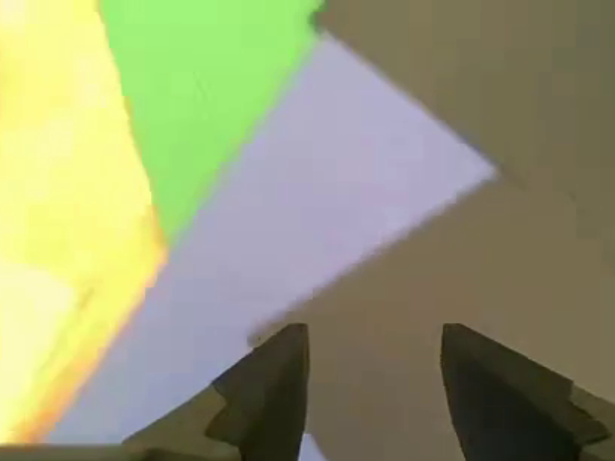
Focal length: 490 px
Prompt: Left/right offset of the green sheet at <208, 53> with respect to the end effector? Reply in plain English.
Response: Taken left-right from the claw, the green sheet at <208, 53> is located 60 millimetres to the left.

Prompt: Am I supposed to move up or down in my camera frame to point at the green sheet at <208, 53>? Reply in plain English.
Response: Per the wrist feed, pointing the jaws at the green sheet at <208, 53> needs a move up.

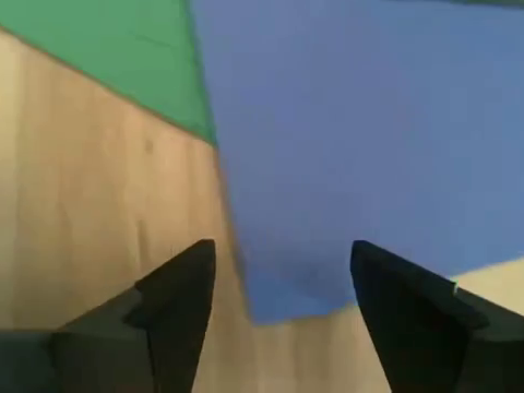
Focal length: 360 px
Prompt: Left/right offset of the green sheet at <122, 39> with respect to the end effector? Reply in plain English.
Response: Taken left-right from the claw, the green sheet at <122, 39> is located 57 millimetres to the left.

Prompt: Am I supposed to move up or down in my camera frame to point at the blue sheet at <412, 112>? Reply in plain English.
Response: Per the wrist feed, pointing the jaws at the blue sheet at <412, 112> needs a move up.

